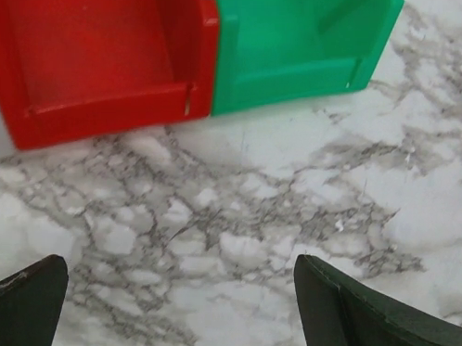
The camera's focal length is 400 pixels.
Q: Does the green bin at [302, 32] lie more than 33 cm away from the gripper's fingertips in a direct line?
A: nope
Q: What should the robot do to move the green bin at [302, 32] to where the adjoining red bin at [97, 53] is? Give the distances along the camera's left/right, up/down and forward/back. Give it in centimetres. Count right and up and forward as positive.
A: -14.8, -3.1, -3.7
